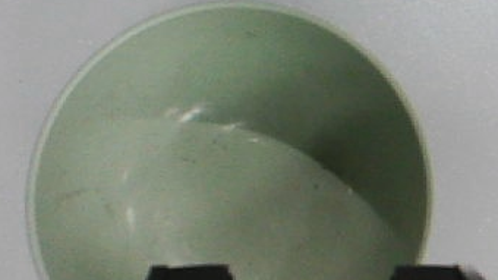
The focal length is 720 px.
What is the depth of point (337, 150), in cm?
27.2
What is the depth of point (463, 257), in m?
0.288
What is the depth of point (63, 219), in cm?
24.5
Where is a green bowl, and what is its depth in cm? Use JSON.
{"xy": [230, 135], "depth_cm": 28.2}
